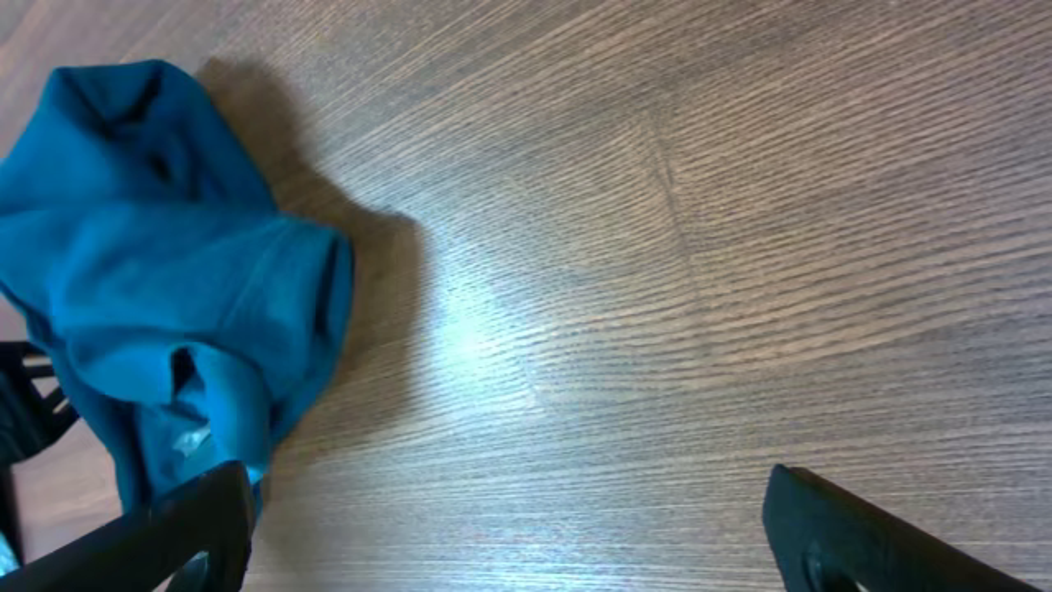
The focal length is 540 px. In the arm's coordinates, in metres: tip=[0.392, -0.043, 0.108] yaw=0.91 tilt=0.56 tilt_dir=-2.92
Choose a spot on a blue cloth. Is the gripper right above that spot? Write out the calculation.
Blue cloth: pixel (176, 288)
Going straight down, the gripper lands at: (660, 365)
Offset right in the picture ≈ -0.199 m
Offset up in the picture ≈ 0.025 m
Picture right, in the arm's axes = (cos(yaw), sin(yaw)) = (cos(0.91), sin(0.91)) = (0.614, 0.790)
Picture up, in the arm's axes = (-sin(yaw), cos(yaw)) = (-0.790, 0.614)
Move = offset right × picture right + offset up × picture up = -0.199 × (0.614, 0.790) + 0.025 × (-0.790, 0.614) = (-0.142, -0.142) m
New position = tip + move = (0.392, -0.043) + (-0.142, -0.142) = (0.250, -0.185) m
Length of the move = √((-0.142)² + (-0.142)²) = 0.201 m
Lined up (within 0.02 m)? 0.201 ≥ 0.02, so no
